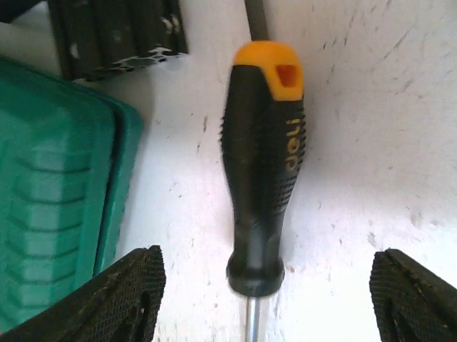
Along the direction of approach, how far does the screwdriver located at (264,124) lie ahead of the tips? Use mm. 27 millimetres
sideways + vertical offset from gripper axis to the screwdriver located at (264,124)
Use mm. left by 2 millimetres / up by 35 millimetres
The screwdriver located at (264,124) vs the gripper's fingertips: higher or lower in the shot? higher
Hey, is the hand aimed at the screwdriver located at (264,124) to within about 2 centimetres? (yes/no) no
